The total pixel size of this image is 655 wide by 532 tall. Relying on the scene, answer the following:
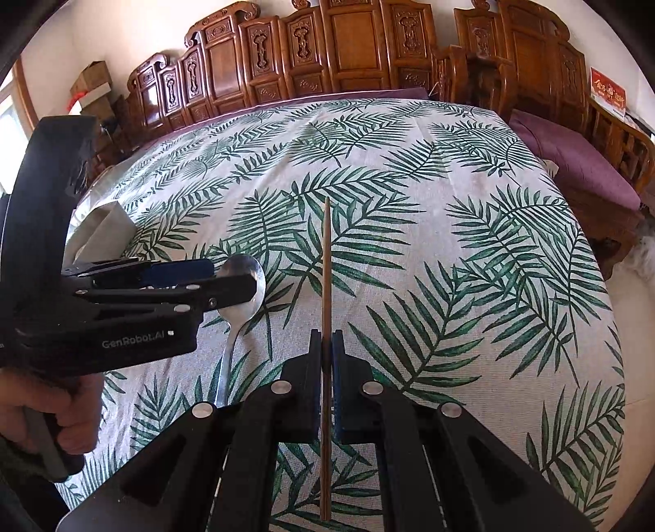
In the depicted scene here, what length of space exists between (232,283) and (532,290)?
0.20 m

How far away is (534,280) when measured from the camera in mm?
140

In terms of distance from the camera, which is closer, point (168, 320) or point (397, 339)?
point (168, 320)

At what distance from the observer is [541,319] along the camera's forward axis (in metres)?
0.12

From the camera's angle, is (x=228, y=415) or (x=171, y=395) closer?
(x=228, y=415)

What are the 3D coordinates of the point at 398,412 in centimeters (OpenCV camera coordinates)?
(2.2, 4.1, 6.6)

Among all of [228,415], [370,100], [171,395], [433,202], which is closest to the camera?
[228,415]

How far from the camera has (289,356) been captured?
0.14 metres

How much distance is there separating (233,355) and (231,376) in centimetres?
1.4

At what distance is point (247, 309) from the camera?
0.530 ft

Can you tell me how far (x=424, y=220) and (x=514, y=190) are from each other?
0.13 m

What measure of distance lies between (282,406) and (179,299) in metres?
0.07

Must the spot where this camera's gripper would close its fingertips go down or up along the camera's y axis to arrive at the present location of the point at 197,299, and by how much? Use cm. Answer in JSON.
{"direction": "up", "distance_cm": 2.5}

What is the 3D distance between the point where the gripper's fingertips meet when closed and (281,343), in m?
0.04

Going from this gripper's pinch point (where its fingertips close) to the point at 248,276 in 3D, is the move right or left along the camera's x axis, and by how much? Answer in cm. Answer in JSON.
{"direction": "left", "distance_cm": 4.9}

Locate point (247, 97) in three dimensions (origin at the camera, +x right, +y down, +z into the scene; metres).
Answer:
(-0.413, -0.934, 1.027)

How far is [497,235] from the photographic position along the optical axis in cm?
17.0

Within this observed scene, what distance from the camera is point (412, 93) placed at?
755 mm

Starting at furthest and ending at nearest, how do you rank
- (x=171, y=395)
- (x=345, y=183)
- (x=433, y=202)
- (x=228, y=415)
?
1. (x=345, y=183)
2. (x=433, y=202)
3. (x=171, y=395)
4. (x=228, y=415)

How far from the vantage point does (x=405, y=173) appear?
236 millimetres

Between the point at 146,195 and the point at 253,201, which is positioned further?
the point at 146,195

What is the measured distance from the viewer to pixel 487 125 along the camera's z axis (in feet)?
1.01

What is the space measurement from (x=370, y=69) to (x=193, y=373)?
3.932ft

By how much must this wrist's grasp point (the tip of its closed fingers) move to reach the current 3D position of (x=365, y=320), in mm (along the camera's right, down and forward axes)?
(23, -10, 20)

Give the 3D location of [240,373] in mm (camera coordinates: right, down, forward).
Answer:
(-52, 60, 141)

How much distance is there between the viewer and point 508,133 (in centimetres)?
28.6

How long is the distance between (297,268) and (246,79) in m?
1.33
